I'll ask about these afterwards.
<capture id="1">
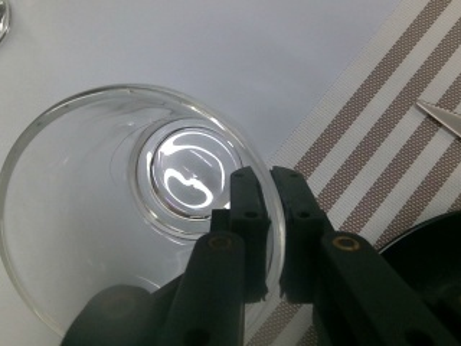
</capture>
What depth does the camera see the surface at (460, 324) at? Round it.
0.05 m
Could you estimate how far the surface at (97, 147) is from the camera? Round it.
0.17 m
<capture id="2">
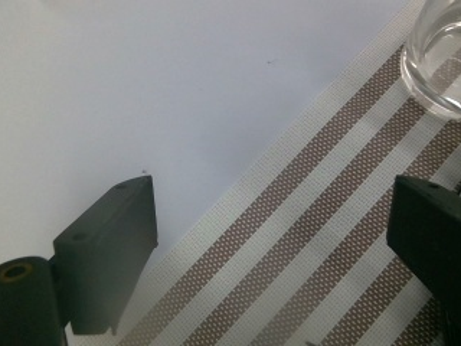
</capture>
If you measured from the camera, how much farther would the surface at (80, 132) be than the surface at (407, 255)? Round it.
0.11 m
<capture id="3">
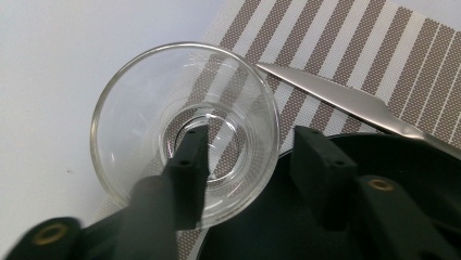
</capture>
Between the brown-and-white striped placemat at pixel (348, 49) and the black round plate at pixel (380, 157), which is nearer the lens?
the black round plate
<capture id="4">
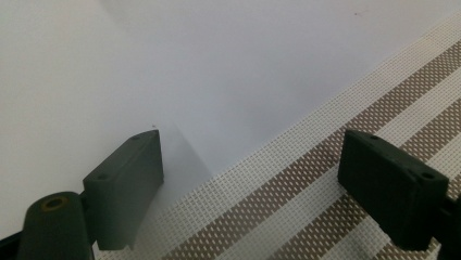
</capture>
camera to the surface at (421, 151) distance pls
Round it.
0.11 m
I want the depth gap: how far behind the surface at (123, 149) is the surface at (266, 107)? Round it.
0.04 m
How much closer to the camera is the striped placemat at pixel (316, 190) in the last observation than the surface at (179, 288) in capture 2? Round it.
0.06 m
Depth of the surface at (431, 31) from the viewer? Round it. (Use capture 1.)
0.21 m
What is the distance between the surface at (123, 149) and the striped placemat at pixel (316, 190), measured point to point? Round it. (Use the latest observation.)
0.08 m
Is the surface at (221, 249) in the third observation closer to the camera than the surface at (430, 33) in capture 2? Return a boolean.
true
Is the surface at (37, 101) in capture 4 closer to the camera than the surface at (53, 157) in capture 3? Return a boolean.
true
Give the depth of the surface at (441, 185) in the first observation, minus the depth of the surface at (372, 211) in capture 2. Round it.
0.04 m
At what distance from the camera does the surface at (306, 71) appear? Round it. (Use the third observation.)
0.18 m
